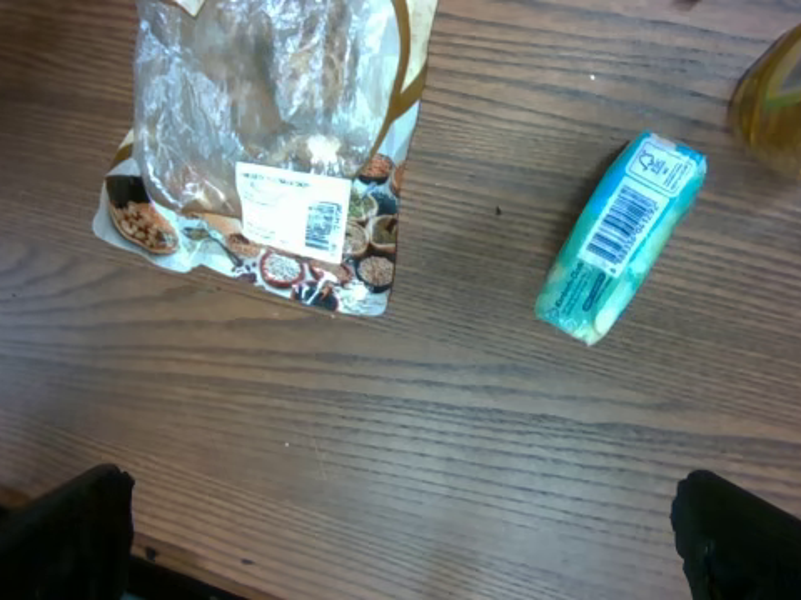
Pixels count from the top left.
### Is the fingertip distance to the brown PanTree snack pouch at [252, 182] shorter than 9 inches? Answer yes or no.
Yes

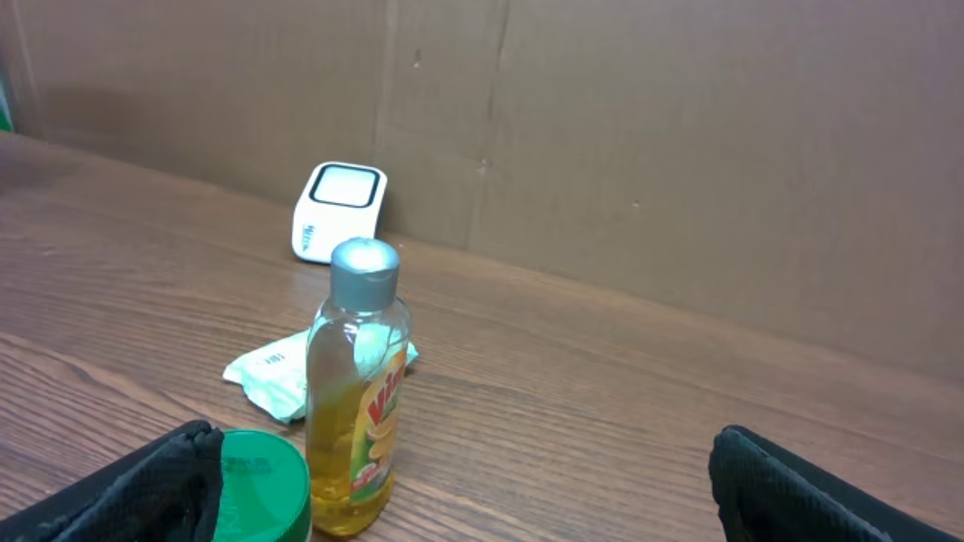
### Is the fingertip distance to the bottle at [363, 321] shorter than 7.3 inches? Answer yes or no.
Yes

